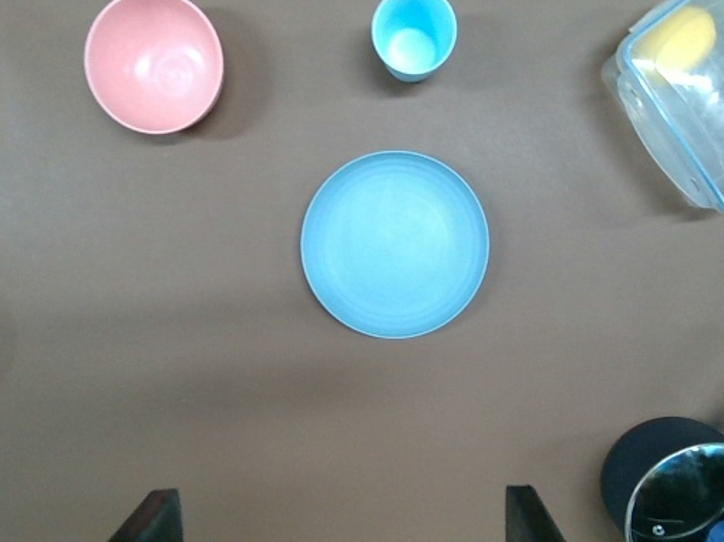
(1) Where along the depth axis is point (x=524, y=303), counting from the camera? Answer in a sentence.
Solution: The image puts point (x=524, y=303) at a depth of 60.7 centimetres.
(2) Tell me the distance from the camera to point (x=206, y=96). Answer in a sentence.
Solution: The z-distance from the camera to point (x=206, y=96) is 57.9 centimetres.
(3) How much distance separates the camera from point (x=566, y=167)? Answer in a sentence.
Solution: Point (x=566, y=167) lies at roughly 59.0 centimetres from the camera.
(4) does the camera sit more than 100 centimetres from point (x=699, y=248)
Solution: No.
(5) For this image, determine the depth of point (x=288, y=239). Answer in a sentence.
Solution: The camera sees point (x=288, y=239) at a depth of 61.2 centimetres.
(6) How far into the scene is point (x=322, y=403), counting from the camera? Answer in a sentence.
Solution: From the viewpoint of this photo, point (x=322, y=403) is 62.9 centimetres away.
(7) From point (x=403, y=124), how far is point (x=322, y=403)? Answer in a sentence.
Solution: Point (x=403, y=124) and point (x=322, y=403) are 32.3 centimetres apart.
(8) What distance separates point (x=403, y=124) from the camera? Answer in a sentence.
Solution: The depth of point (x=403, y=124) is 59.4 centimetres.
